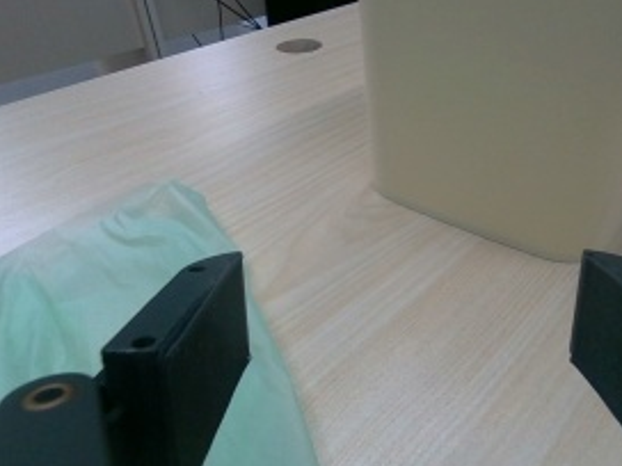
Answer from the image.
Operator: Which one is less deep in the scene, the spot at pixel [440, 81] or the spot at pixel [234, 444]? Answer in JSON.
Robot: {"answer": "spot at pixel [234, 444]"}
Operator: Out of the spot at pixel [179, 220] and the spot at pixel [65, 156], which one is the farther away? Answer in JSON.
Robot: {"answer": "spot at pixel [65, 156]"}
Operator: Distance of the spot at pixel [179, 220] relative to the spot at pixel [536, 108] in mm? Roughly is fine. Answer in JSON.
Robot: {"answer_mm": 183}
Operator: How far off is the spot at pixel [367, 142] from whoever took this picture in mm? Roughly is fine. Answer in JSON.
Robot: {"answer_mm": 352}
Operator: Which has the lower depth value, the spot at pixel [339, 243] or the spot at pixel [536, 108]? Answer in JSON.
Robot: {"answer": "spot at pixel [536, 108]"}
